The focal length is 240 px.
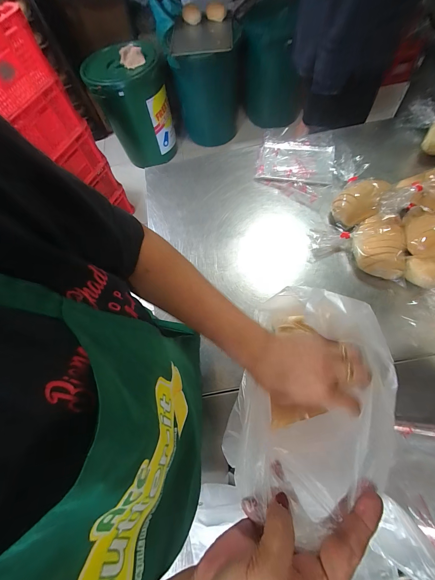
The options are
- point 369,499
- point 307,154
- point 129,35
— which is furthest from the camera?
point 129,35

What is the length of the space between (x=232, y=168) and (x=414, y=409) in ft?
2.09

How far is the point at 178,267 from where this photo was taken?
295mm

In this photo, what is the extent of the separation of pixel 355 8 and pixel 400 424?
3.178ft

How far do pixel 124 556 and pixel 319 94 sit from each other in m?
1.15

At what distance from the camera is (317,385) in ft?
0.84

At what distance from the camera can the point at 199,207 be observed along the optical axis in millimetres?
608

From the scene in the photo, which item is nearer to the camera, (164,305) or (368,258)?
(164,305)

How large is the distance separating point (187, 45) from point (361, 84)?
3.619 ft

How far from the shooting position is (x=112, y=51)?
1.31m

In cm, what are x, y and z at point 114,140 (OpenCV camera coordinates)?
(-79.4, -116.2, 187.7)

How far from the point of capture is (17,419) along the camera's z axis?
0.12 meters

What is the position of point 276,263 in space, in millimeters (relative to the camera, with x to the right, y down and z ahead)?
(128, -58, 533)

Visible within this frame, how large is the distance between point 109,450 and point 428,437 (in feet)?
1.55

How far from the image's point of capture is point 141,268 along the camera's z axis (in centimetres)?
27.9

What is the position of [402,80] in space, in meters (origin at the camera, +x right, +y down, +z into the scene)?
(1.479, -1.676, 1.934)

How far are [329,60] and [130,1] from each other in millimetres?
1477

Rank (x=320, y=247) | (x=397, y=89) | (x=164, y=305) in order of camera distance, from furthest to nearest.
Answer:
(x=397, y=89) → (x=320, y=247) → (x=164, y=305)

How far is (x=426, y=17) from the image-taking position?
103.0 centimetres

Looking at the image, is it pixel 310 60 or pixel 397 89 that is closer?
pixel 310 60

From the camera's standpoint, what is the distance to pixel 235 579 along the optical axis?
0.518 feet

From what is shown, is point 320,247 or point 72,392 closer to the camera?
point 72,392

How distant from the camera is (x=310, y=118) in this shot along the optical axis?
95.6 centimetres
